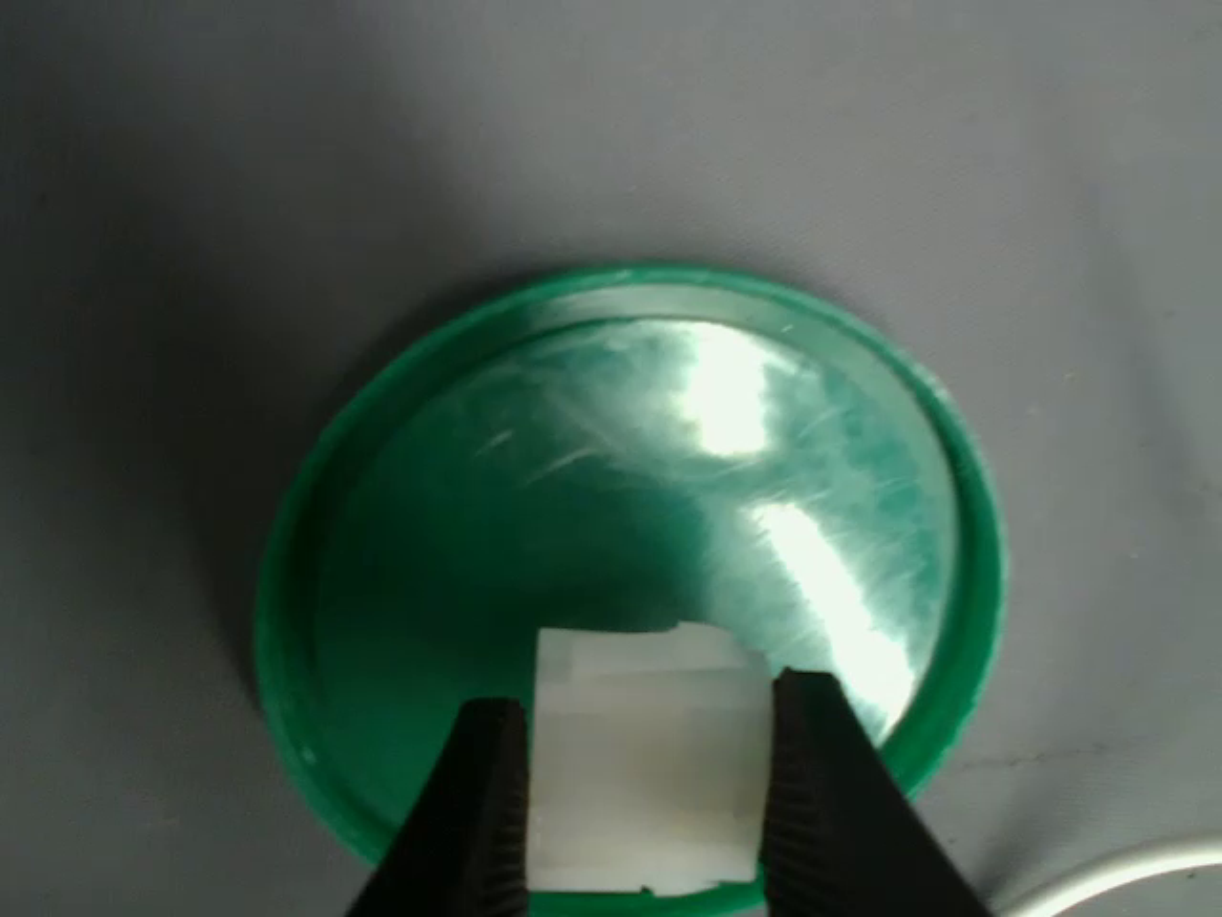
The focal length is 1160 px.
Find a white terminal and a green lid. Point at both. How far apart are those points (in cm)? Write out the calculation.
White terminal: pixel (642, 753), depth ≈ 11.4 cm
Green lid: pixel (631, 574), depth ≈ 13.1 cm
Offset in the image plane ≈ 1.6 cm
Depth offset = 13.1 - 11.4 = 1.7 cm
Total distance = √(offset in the image plane² + depth offset²) = √(1.6² + 1.7²) = 2.3 cm
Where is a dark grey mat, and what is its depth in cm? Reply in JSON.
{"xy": [174, 232], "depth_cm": 11.6}
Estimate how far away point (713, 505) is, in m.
0.129
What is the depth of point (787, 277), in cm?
12.1
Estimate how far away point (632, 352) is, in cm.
12.2
